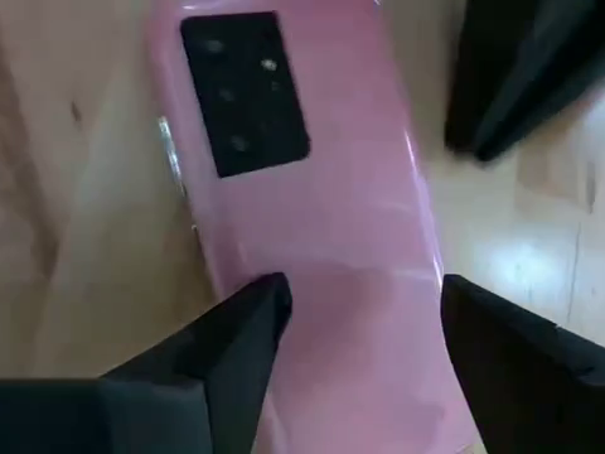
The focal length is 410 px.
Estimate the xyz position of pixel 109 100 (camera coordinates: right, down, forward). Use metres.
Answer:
(-0.045, -0.029, 0.098)

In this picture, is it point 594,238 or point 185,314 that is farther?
point 594,238

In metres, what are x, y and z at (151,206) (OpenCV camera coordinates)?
(-0.036, -0.005, 0.101)

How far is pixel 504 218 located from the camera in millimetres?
138

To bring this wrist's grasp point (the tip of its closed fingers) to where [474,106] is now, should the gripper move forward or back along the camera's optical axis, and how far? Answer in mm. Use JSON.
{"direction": "forward", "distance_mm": 29}

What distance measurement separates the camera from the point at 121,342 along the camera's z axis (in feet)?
0.324

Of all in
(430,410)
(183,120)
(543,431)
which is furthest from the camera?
(430,410)

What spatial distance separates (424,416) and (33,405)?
0.375ft

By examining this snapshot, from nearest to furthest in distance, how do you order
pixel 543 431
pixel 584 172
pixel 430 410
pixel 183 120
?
pixel 543 431
pixel 183 120
pixel 430 410
pixel 584 172

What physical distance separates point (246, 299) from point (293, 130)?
0.046 m

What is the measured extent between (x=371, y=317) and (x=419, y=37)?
3.46 inches

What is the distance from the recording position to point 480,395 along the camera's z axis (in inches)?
3.22

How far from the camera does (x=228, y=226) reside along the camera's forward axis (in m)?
0.104

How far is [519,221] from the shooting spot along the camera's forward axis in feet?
0.461

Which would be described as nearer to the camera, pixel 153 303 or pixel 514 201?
pixel 153 303

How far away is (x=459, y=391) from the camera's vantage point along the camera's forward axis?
12.7 cm

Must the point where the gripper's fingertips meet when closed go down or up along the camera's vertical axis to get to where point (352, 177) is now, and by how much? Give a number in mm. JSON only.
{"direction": "up", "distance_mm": 32}

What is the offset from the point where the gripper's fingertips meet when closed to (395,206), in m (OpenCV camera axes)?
(0.009, -0.024, 0.011)

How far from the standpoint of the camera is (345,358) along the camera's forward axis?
0.114 meters

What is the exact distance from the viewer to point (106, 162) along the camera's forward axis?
0.320 feet

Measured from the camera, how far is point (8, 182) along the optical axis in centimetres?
9.1

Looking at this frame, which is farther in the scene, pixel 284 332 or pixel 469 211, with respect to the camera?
pixel 469 211

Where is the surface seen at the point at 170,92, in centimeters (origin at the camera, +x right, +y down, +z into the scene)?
(-3.1, -3.2, 9.9)

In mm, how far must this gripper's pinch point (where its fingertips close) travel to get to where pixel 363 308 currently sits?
9

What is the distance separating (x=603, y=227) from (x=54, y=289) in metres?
0.186

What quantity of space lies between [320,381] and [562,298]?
0.333 ft

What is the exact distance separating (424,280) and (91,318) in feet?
0.292
